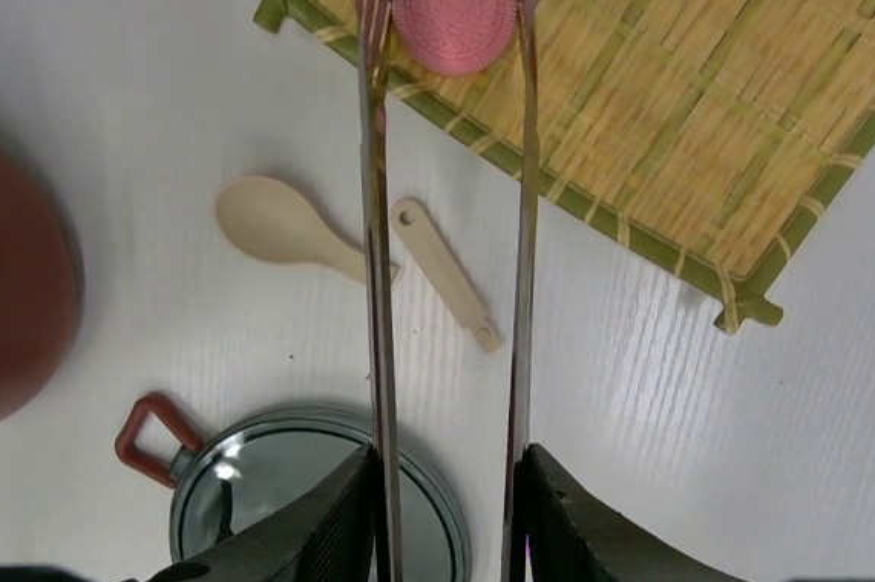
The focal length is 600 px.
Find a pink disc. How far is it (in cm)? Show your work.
Pixel: (455, 35)
Opposite edges: (400, 36), (511, 36)
Size in the image = 511 − 400 = 111 px
Physical size ≈ 4.0 cm
Distance from the camera = focal length × physical size ÷ size in the image = 600 × 4.0 ÷ 111 = 21.6 cm
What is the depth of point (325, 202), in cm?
24.8
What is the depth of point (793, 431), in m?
0.25
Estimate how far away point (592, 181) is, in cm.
22.7
